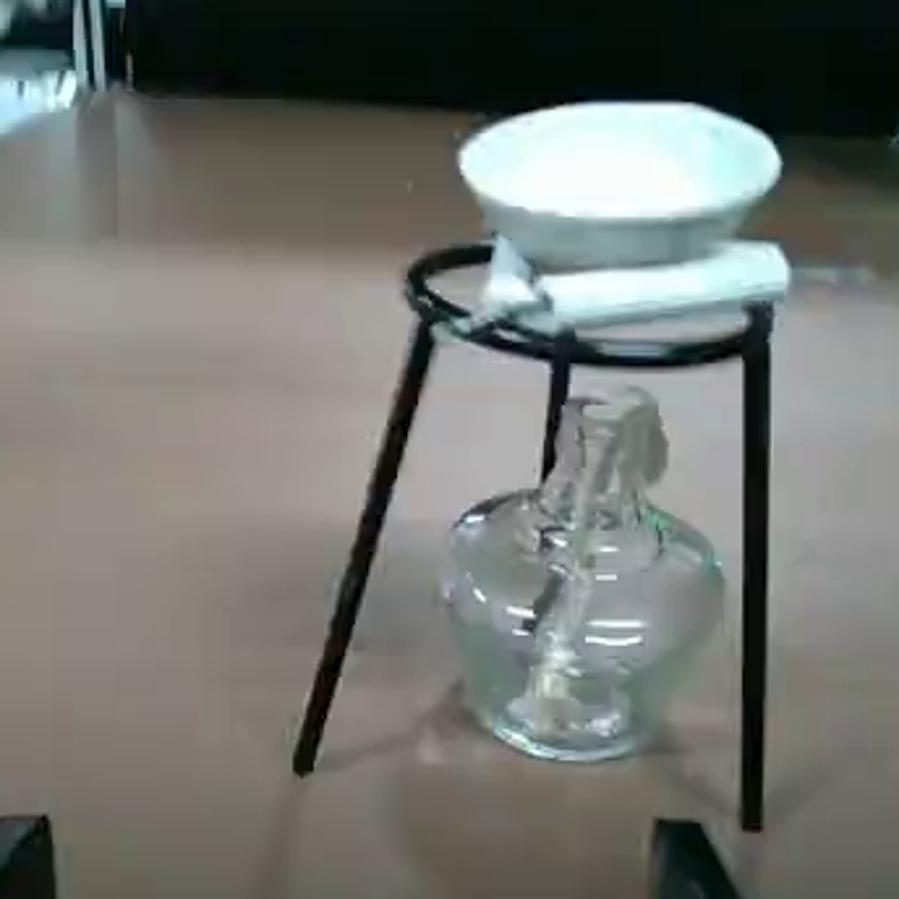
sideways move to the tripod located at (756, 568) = 9cm to the right
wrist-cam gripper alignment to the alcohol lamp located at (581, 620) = 5cm to the right, then 1cm up
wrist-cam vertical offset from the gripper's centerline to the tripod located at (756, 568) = 2cm up
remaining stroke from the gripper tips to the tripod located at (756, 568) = 10cm
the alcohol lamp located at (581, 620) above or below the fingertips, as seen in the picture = above
